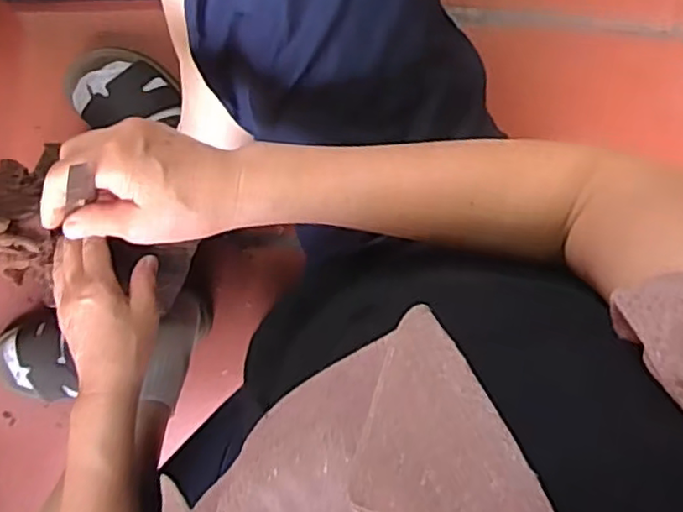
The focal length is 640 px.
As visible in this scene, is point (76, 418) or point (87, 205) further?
point (76, 418)

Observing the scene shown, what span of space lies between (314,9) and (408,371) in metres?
0.24

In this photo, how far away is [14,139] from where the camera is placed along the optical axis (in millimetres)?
666

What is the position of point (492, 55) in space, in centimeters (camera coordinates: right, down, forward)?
(16.6, -22.7, 71.8)

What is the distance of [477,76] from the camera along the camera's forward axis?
47.0cm

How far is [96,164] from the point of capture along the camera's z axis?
13.41 inches

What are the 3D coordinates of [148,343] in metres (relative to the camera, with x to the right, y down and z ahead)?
(-0.150, 0.064, 0.492)

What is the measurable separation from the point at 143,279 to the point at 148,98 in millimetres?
209

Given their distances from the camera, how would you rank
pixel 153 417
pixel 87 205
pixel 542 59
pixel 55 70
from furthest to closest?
pixel 542 59, pixel 55 70, pixel 153 417, pixel 87 205

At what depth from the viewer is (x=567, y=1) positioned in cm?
72.0

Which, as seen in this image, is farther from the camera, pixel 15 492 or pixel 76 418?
pixel 15 492

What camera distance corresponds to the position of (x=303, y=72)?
39.2 cm

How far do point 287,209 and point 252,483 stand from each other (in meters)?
0.17

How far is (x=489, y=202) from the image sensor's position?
35.1 cm

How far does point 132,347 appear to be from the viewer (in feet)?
1.58

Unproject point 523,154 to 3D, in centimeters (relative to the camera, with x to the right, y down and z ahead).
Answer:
(9.5, -5.7, 35.3)

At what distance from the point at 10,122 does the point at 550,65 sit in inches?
24.05

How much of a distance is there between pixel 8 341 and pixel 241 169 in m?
0.46

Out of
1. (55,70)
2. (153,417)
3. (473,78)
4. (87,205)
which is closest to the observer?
(87,205)

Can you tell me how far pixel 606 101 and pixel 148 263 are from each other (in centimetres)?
54.6

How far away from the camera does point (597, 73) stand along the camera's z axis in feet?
2.45

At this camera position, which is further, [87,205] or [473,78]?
[473,78]

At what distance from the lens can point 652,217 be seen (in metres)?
0.28
